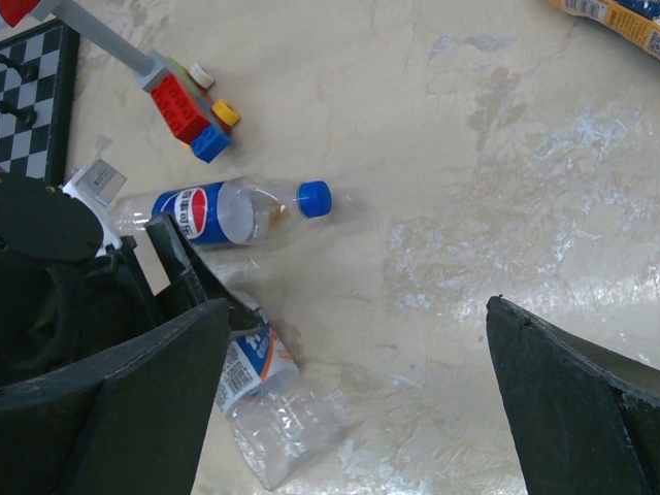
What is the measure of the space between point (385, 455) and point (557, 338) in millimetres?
290

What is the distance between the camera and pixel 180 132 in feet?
1.392

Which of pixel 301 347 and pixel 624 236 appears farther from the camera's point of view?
pixel 301 347

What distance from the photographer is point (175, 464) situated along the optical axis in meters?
0.107

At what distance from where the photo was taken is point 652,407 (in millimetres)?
64

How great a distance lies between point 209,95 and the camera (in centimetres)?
50.7

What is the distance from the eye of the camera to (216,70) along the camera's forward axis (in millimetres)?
511

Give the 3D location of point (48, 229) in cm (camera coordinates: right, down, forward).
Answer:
(-12.3, -0.8, 20.4)

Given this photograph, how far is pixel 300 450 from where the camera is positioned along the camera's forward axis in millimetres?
362

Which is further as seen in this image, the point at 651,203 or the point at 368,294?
the point at 368,294

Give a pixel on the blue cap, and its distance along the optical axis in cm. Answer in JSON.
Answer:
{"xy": [315, 199], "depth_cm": 37.2}

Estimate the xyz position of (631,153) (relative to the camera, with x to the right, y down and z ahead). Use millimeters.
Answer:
(221, -69, 313)

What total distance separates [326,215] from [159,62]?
0.739 ft

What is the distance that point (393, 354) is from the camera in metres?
0.364

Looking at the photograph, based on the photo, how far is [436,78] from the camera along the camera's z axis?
39.2 centimetres

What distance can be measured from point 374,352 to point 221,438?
17.4cm

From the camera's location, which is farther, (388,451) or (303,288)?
(303,288)

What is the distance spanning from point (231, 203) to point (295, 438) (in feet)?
0.665
